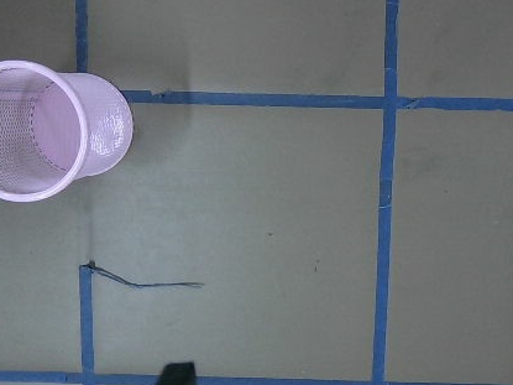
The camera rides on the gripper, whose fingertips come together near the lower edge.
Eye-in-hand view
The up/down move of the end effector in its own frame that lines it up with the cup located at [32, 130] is 5.2 centimeters up.
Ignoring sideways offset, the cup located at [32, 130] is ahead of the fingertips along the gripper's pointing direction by 30.3 centimeters.
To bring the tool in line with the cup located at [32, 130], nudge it left.
